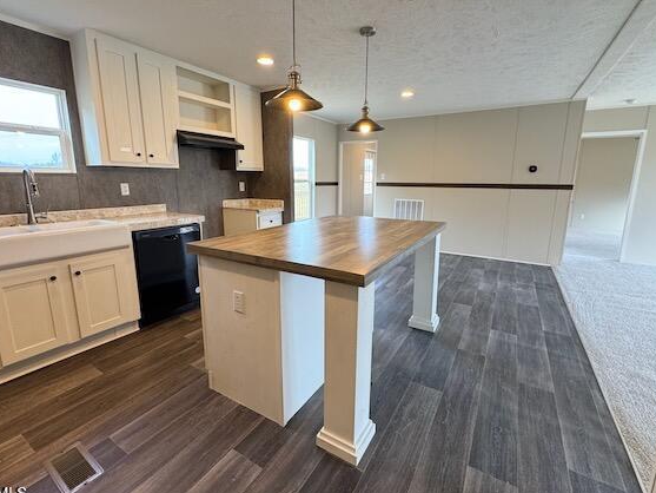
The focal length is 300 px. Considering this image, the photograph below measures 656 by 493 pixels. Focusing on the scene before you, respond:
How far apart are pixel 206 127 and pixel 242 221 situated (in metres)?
1.14

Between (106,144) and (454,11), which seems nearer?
(454,11)

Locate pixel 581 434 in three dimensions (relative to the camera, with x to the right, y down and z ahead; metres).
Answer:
(1.31, 0.96, 1.59)

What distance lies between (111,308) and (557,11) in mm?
3743

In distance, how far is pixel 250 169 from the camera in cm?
383

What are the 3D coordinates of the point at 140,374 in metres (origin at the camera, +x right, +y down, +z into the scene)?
(-1.23, 0.83, 2.04)

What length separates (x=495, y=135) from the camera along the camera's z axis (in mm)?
4544

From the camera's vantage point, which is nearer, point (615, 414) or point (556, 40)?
point (615, 414)

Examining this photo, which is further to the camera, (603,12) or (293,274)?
(603,12)

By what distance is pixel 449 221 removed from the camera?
5189 mm

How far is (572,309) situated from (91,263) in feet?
14.0

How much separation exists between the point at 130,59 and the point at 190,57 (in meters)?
0.51

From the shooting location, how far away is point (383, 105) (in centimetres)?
451

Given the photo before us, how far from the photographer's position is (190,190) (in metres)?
3.42

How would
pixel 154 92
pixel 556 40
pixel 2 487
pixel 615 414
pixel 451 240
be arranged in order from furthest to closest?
pixel 451 240 > pixel 154 92 > pixel 556 40 > pixel 615 414 > pixel 2 487

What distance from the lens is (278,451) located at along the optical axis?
149 cm

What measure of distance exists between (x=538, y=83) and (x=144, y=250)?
4377 mm

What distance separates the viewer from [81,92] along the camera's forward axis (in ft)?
8.01

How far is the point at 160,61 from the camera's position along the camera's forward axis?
275 cm

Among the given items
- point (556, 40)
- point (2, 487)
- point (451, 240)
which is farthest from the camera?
point (451, 240)

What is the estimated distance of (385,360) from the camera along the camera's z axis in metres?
2.23

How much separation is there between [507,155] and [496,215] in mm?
918

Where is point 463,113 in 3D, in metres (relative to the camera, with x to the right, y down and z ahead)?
(2.14, -2.10, 4.71)
